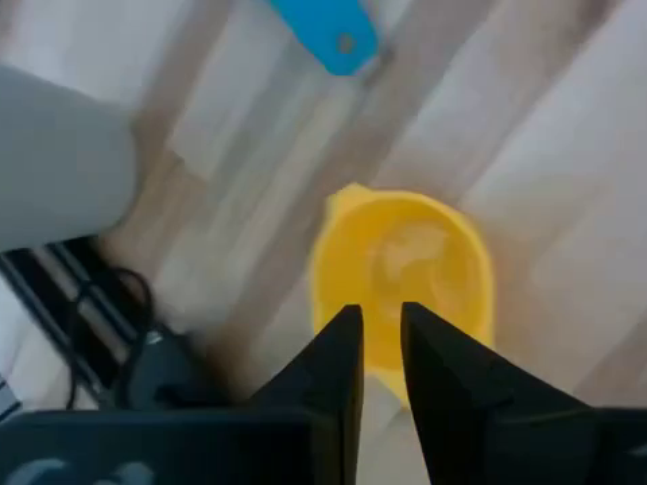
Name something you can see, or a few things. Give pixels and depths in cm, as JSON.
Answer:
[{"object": "yellow cup", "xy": [406, 275], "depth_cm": 22.0}]

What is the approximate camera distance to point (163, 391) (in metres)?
0.271

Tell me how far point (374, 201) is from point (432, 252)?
0.170 feet

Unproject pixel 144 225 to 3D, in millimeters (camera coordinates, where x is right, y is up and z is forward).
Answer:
(-124, 12, 308)

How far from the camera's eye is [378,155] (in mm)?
224

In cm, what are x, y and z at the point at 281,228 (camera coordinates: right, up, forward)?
(-2.4, 0.8, 25.6)

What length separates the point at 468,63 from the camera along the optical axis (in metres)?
0.200

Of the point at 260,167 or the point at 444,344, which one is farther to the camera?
the point at 260,167

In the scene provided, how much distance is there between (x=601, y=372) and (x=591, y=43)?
0.140 meters

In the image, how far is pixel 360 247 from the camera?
20.9cm

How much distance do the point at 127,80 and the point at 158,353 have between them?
18.7 centimetres

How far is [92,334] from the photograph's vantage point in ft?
1.056

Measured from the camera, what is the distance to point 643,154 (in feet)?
0.560

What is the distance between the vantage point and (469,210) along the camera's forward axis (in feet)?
0.674

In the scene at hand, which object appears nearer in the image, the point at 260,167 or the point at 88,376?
the point at 260,167

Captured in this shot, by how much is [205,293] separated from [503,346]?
0.600ft

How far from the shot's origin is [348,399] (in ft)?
0.208

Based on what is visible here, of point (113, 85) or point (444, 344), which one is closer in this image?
point (444, 344)
